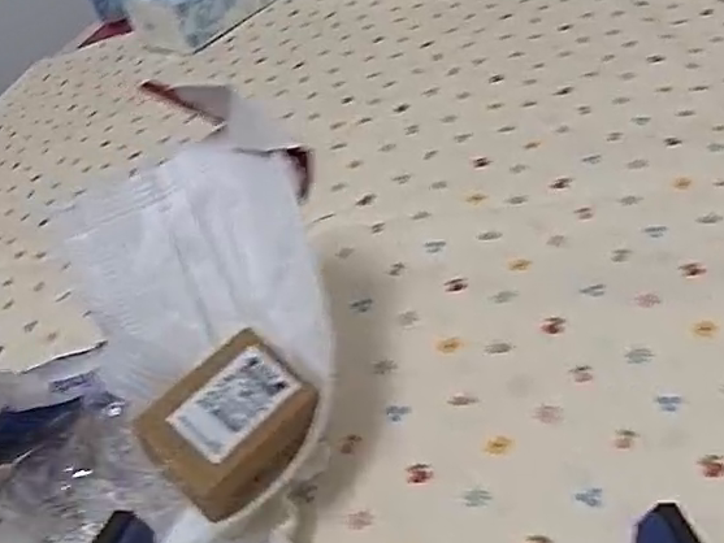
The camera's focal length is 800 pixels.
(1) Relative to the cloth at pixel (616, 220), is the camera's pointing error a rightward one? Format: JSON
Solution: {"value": "no"}
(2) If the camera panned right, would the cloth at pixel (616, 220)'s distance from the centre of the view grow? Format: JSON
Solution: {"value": "no"}
